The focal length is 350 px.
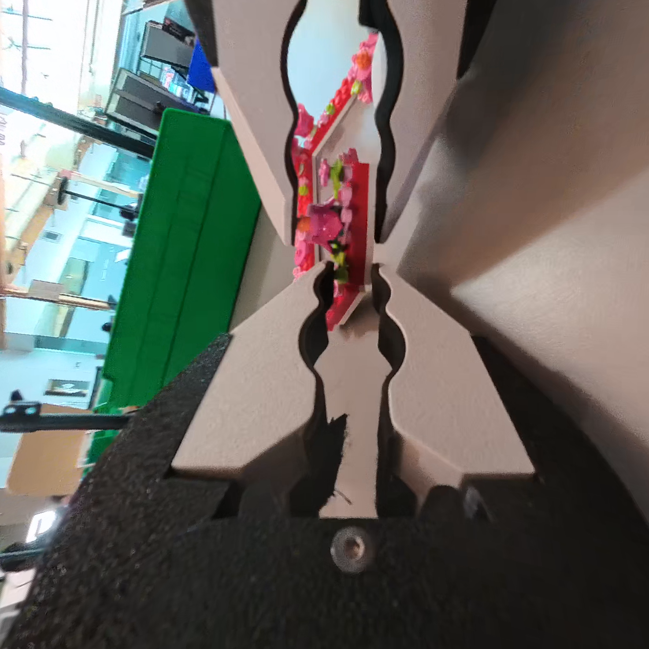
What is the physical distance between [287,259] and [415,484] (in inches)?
8.77

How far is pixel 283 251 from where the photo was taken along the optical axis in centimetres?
28.8

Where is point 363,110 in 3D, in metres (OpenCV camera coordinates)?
(0.025, -0.135, 0.212)

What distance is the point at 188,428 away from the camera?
0.074 meters

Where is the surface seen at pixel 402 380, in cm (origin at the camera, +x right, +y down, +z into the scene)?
(1.8, 1.2, 8.1)

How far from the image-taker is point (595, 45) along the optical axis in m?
0.093

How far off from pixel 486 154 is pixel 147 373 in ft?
1.134

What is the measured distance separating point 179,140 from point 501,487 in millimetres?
353

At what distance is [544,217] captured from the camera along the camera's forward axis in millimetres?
100

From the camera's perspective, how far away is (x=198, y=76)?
1.380 meters

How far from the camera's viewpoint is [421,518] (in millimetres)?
57

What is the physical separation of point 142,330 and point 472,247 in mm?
315

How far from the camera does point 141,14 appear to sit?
4.736 meters

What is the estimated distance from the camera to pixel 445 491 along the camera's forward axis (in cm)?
6.1

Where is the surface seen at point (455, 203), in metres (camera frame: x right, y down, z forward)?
(0.052, -0.048, 0.132)

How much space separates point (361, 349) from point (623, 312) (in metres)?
0.106

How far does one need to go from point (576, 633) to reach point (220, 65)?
0.458 ft

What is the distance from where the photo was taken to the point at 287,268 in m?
0.272
